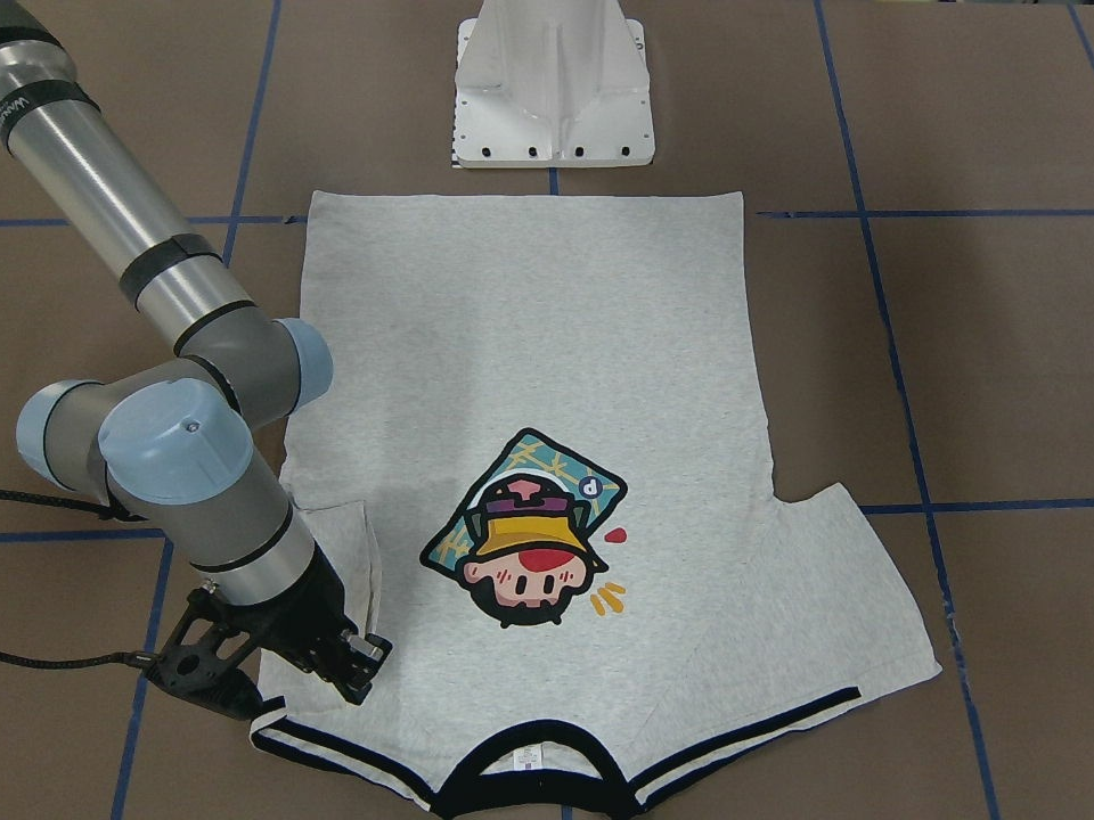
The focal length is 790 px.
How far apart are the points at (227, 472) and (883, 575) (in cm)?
63.0
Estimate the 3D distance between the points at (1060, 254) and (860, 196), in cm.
26.4
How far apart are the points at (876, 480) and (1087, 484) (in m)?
0.24
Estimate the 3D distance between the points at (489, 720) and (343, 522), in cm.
25.1
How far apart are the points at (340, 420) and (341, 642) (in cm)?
32.8
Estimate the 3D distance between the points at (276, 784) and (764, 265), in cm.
76.6
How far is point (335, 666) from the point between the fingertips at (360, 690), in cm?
7.5
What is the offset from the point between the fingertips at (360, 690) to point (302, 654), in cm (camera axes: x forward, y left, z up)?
-6.6, 2.5, 5.2
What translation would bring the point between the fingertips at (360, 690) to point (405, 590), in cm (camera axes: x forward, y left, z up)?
9.3, -1.5, 6.8
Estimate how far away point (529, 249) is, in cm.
97.3
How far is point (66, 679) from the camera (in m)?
0.75
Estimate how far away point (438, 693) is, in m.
0.75
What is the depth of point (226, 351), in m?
0.61
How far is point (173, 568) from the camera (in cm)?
79.8
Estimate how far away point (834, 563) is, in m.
0.82
